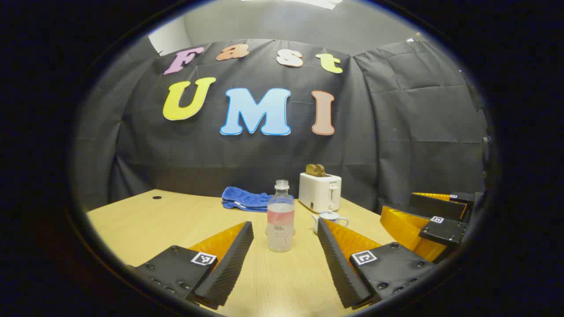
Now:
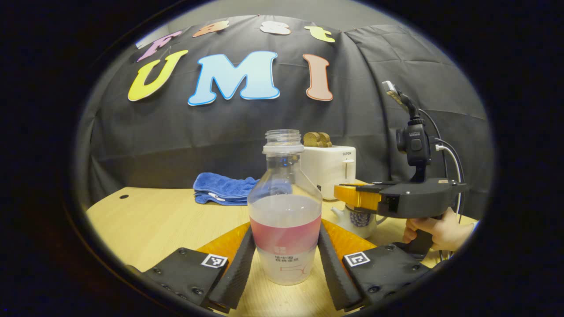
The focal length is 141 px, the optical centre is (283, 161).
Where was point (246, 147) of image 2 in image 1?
[262, 171]
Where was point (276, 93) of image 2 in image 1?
[288, 130]
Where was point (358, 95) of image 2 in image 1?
[355, 129]
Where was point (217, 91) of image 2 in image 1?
[243, 125]
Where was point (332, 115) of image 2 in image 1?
[333, 146]
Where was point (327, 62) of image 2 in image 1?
[332, 97]
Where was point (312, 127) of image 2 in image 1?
[315, 157]
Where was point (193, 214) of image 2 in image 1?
[222, 216]
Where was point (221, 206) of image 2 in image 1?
[243, 211]
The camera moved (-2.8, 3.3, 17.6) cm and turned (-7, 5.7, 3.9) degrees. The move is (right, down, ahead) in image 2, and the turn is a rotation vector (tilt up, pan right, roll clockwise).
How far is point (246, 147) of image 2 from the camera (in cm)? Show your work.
Same point in image 1: (262, 171)
Lens distortion: small
With the camera's turn undone = (262, 171) rotated by (7, -5.7, -3.9) degrees = (248, 156)
Parallax in y = 156 - 147 = 9 px, too small to triangulate
Depth by eye ≈ 48.1 cm
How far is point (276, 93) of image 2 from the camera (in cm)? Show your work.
Same point in image 1: (288, 130)
Lens distortion: too large to triangulate
Depth by eye ≈ 47.1 cm
